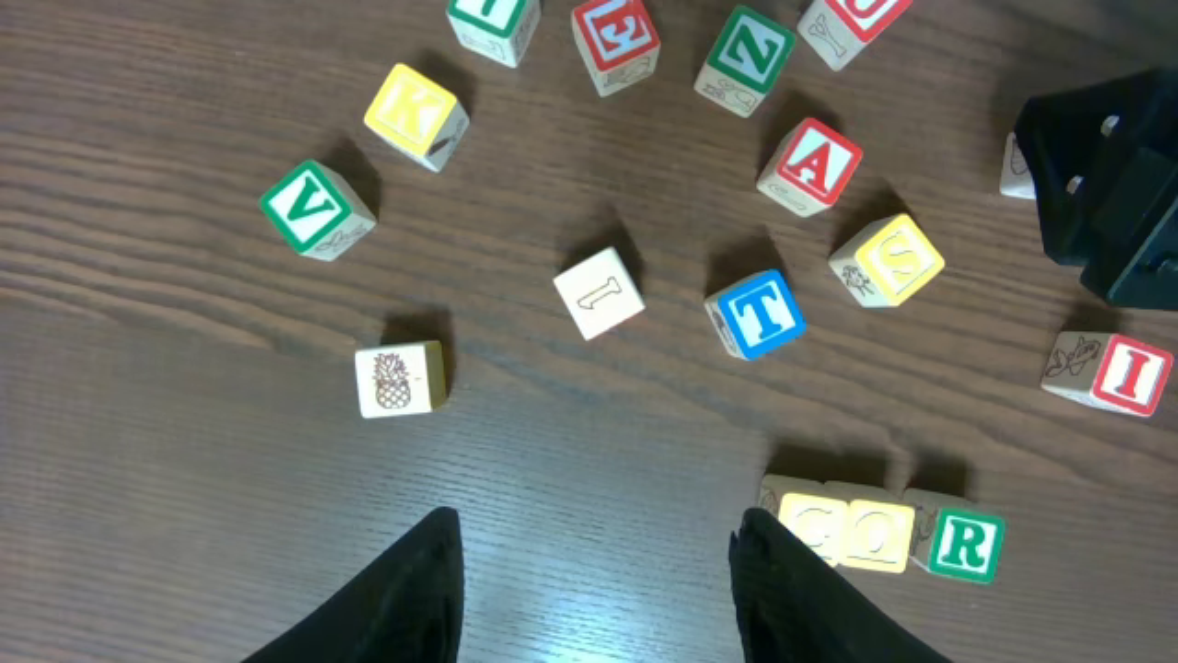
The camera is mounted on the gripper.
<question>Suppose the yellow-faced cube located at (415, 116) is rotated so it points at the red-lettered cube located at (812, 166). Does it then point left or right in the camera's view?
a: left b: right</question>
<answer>b</answer>
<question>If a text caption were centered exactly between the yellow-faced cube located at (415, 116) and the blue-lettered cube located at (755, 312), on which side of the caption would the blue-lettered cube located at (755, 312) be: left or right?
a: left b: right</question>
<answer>b</answer>
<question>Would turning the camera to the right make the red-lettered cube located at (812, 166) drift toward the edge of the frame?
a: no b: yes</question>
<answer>a</answer>
